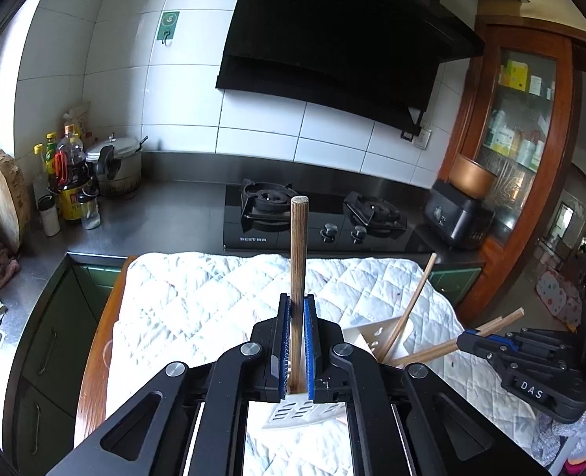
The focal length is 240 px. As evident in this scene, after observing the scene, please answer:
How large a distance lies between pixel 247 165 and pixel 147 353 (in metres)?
0.804

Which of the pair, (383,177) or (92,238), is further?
(383,177)

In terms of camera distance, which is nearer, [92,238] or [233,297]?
[233,297]

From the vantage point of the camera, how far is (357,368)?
65 millimetres

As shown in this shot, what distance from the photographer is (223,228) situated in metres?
0.664

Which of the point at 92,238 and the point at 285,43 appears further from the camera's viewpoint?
the point at 285,43

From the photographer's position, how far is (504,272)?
0.787 meters

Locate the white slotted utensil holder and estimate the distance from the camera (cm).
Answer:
(368,336), 26.8 cm

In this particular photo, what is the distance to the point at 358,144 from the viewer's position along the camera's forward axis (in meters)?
1.015

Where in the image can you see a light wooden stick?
(297, 261)

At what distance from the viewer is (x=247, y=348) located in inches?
3.00

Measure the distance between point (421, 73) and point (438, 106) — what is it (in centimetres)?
27.9

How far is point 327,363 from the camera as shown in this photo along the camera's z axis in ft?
0.238

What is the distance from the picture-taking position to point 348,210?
0.963 m

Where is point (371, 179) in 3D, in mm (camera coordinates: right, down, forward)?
(373, -282, 1099)

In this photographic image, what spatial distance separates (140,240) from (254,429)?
51.6 cm

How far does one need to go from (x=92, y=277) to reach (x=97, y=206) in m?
0.202

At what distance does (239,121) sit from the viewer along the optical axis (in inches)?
33.77

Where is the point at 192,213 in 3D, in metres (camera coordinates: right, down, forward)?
(-0.309, -0.074, 0.703)
